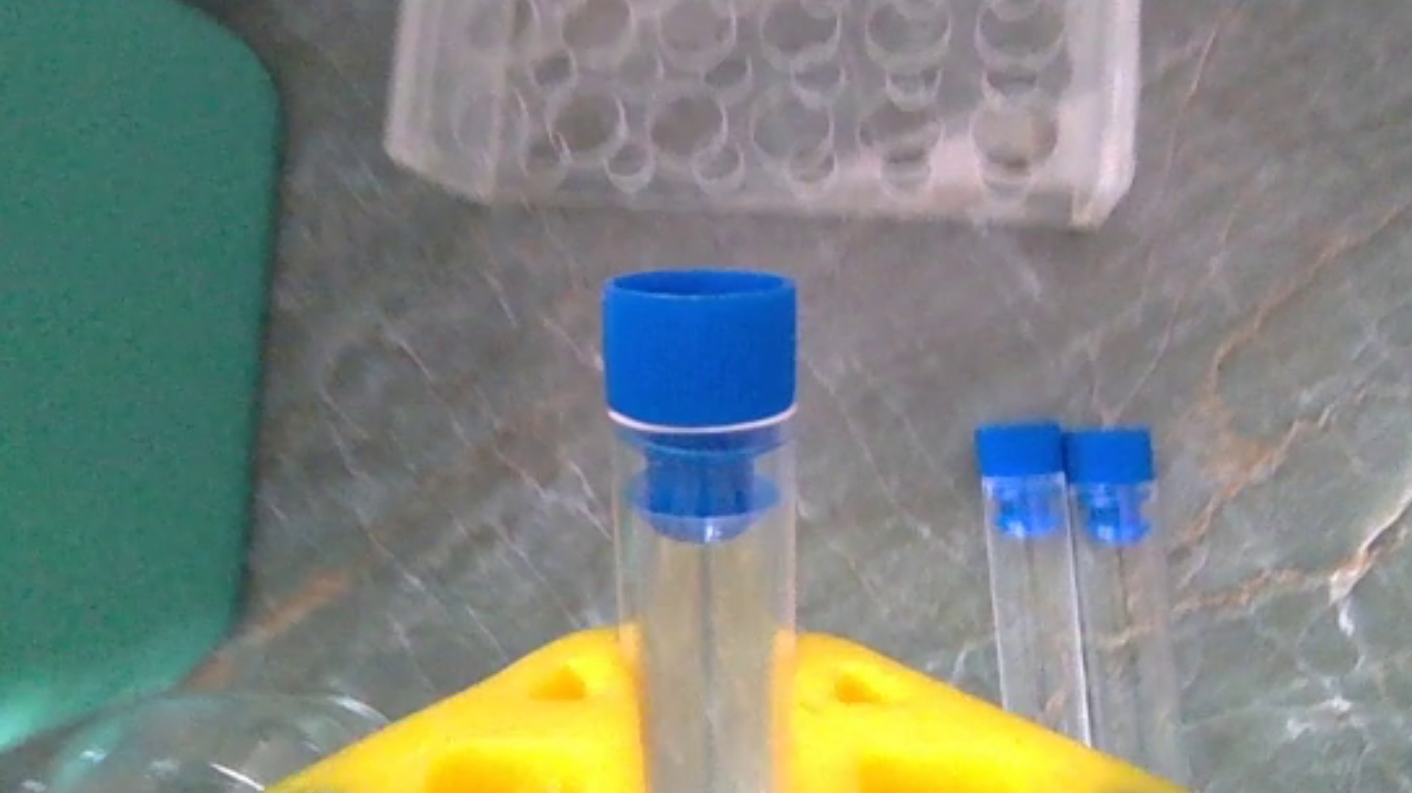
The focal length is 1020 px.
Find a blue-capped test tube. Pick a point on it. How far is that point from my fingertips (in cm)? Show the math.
Where the fingertips would meet: pixel (729, 691), depth: about 9.3 cm
Blue-capped test tube: pixel (700, 343), depth: about 7.8 cm
Ahead = object depth - fingertip depth = 7.8 - 9.3 = -1.5 cm
Right of the fingertips: about -0.2 cm
Down from the fingertips: about -3.3 cm
Total distance = sqrt(ahead^2 + right^2 + down^2) = sqrt((-1.5)^2 + (-0.2)^2 + (-3.3)^2) = 3.6 cm
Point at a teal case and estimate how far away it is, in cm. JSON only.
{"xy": [79, 125], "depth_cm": 17.5}
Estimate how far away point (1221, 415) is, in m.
0.189
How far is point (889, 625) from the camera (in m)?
0.197
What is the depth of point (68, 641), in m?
0.175
